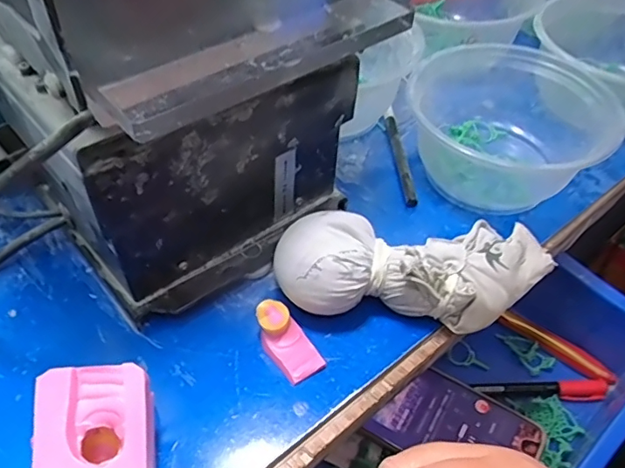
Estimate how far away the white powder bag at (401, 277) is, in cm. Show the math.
Opposite edges: (273, 254), (549, 272)
Physical size ≈ 15.9 cm
Size in pixels = √((549 − 273)² + (272 − 254)²) = 277 px
Focal length ≈ 530 px
Depth = focal length × physical size / size in pixels = 530 × 15.9 / 277 = 30.4 cm
